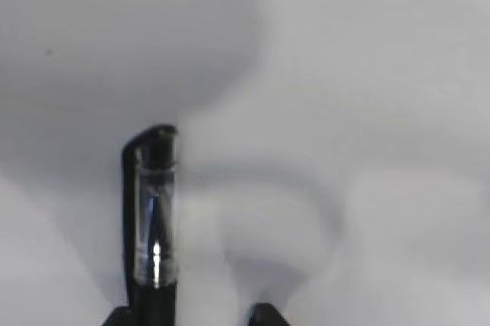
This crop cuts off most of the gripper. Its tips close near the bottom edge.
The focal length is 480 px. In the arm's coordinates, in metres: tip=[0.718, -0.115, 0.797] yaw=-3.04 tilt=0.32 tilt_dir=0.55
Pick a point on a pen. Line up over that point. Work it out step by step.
Pen: pixel (155, 228)
Where the gripper would land: (190, 319)
Gap right in the picture ~ -0.006 m
Gap up in the picture ~ 0.029 m
Picture right, in the arm's axes = (cos(yaw), sin(yaw)) = (cos(-3.04), sin(-3.04)) = (-0.995, -0.101)
Picture up, in the arm's axes = (-sin(yaw), cos(yaw)) = (0.101, -0.995)
Move = gap right * picture right + gap up * picture up = -0.006 * (-0.995, -0.101) + 0.029 * (0.101, -0.995) = (0.009, -0.028) m
New position = tip + move = (0.718, -0.115) + (0.009, -0.028) = (0.727, -0.143) m
Distance to move = sqrt(0.009**2 + (-0.028)**2) = 0.029 m
Lined up already (within 0.02 m)? 0.029 >= 0.02, so no
